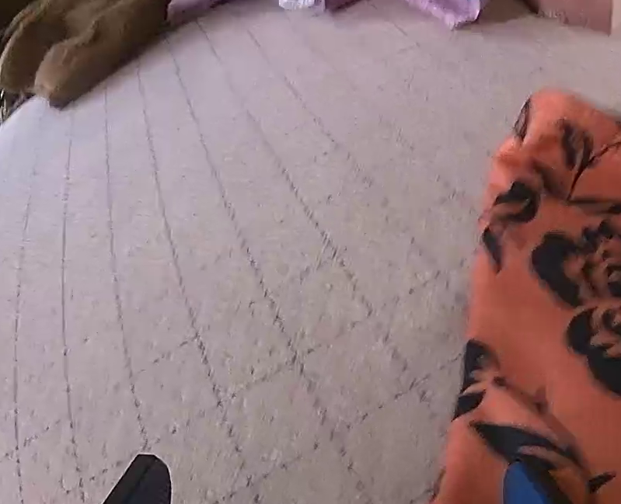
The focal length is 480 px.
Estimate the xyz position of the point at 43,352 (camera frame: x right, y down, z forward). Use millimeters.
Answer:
(-135, 45, 209)

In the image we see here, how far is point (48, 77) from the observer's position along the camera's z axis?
0.405 meters

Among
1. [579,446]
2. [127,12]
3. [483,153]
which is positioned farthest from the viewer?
[127,12]

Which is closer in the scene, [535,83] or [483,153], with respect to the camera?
[483,153]

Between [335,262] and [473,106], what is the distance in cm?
14.5

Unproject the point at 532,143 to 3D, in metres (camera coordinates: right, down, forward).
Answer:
(0.084, -0.045, 0.168)

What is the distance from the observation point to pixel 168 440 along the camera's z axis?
0.165 m

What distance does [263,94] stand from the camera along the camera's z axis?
32.0cm

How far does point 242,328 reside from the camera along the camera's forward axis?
193mm

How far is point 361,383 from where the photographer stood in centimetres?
16.7

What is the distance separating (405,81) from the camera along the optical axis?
0.983 feet

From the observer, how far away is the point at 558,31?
1.134 feet

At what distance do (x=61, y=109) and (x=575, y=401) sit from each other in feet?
1.549

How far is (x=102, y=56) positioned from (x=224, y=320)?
345 mm

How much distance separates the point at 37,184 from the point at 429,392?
1.045 ft

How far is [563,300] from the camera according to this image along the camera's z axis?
134 mm

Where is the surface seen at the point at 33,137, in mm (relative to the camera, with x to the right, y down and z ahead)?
(-259, -118, 388)

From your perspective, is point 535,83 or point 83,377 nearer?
point 83,377

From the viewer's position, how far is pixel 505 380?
0.401 feet

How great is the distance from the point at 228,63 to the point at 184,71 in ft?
0.136

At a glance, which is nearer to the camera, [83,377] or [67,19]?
[83,377]

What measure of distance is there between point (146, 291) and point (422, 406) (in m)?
0.138

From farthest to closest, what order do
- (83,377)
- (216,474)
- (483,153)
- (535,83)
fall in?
(535,83), (483,153), (83,377), (216,474)
